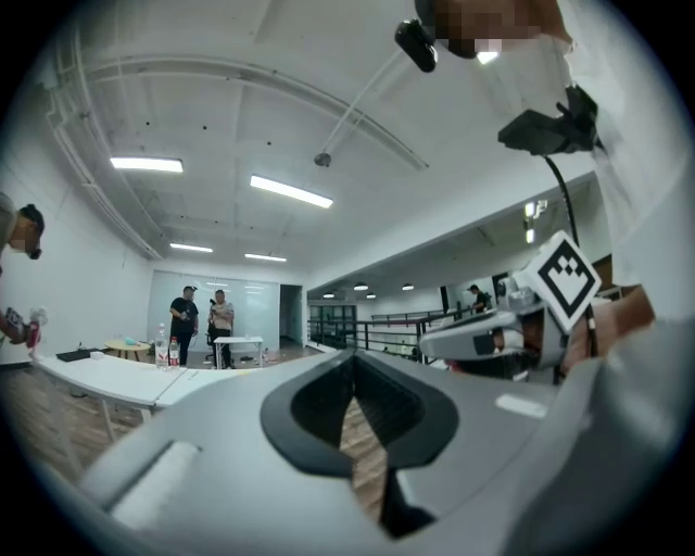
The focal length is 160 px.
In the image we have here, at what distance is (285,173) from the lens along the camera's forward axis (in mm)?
2594

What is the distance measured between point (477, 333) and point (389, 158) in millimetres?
3014

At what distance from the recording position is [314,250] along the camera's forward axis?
571.2 centimetres

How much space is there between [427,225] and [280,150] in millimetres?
2582

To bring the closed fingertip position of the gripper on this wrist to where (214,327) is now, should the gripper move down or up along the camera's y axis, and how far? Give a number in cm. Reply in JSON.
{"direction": "down", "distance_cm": 112.8}

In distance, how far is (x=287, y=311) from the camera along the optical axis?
604.2 cm

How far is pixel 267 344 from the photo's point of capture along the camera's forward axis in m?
4.690

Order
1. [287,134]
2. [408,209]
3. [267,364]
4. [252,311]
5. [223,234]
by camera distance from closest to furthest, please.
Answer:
[287,134]
[408,209]
[267,364]
[223,234]
[252,311]

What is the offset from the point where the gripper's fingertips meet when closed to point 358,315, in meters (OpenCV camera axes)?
(0.345, 1.547, 5.820)

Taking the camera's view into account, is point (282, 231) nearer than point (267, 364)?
No

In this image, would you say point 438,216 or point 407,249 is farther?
point 407,249

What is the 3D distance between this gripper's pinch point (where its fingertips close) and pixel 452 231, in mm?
2430

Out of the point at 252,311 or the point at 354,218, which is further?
the point at 252,311

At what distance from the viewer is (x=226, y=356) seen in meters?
2.729

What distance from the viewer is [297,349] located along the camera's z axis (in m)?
4.934

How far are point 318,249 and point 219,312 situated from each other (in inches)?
137.66

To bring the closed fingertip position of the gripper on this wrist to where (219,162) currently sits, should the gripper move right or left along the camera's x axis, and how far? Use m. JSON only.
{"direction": "left", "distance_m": 2.244}

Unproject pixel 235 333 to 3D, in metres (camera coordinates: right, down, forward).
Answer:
(-3.504, 1.889, 4.229)

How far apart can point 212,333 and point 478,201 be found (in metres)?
5.314

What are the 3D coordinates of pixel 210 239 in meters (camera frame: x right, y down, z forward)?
(-4.618, -1.100, 4.387)

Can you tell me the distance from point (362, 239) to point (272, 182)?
2.230m

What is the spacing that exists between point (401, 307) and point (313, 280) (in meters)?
3.348

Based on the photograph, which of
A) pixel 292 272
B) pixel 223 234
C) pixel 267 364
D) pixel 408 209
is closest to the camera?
pixel 408 209

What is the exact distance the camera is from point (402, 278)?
603.3 cm

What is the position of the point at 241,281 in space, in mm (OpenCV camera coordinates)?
(-3541, 306, 4785)

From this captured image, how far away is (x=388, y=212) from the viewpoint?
296.5cm

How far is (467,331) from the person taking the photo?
0.139 m
